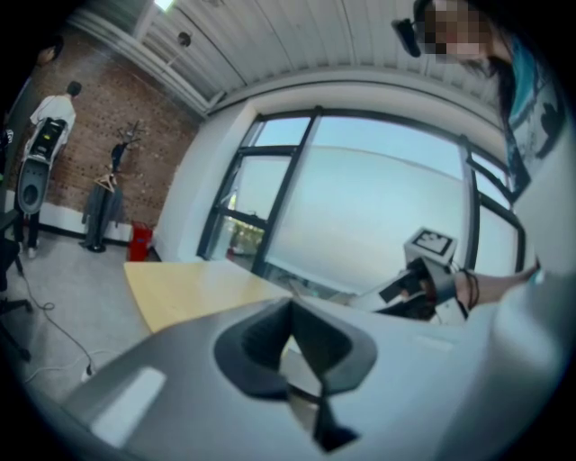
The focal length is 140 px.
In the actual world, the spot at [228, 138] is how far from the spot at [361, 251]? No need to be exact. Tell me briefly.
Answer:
Around 79 in, point to point.
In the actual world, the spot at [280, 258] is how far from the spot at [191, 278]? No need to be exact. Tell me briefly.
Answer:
Around 34 in, point to point.
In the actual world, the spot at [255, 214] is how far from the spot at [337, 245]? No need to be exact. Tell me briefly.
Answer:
Around 38 in, point to point.
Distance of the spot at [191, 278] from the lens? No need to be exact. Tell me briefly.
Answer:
19 in from the camera.
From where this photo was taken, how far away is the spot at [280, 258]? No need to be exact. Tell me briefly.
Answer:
About 50 in.
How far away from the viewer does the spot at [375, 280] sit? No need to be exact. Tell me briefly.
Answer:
The depth is 38 in.
